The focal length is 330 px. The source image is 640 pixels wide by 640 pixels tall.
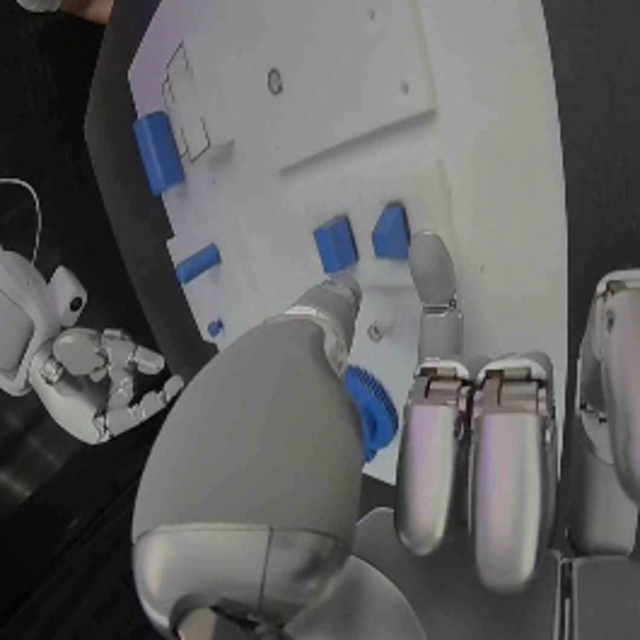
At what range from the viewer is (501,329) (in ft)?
0.464

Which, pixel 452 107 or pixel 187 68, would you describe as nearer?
pixel 452 107

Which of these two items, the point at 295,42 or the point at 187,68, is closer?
the point at 295,42

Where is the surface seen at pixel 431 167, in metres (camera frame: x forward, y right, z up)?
(0.129, 0.045, 0.052)

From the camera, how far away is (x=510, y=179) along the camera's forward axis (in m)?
0.113

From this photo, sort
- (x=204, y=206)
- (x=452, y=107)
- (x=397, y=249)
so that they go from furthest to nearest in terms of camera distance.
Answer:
1. (x=204, y=206)
2. (x=397, y=249)
3. (x=452, y=107)

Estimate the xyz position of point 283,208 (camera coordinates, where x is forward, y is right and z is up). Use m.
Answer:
(0.207, -0.024, 0.056)

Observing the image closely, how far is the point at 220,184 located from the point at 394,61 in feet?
0.585

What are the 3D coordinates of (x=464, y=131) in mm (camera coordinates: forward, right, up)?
(118, 57, 63)

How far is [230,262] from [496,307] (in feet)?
0.702

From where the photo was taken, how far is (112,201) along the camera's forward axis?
0.594 meters

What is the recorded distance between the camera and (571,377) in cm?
12.3

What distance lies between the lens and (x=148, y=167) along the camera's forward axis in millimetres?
287

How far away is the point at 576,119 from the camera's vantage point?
8.8cm

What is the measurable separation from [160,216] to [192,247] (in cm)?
13.0

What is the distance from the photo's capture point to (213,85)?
210 mm

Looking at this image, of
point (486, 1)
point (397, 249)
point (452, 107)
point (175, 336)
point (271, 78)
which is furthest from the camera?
point (175, 336)

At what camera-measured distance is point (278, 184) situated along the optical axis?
0.211 m

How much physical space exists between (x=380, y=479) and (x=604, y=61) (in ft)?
0.920

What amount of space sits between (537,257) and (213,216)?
0.256m

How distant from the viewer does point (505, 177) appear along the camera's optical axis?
0.114 metres

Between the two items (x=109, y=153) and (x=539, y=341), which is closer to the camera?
(x=539, y=341)
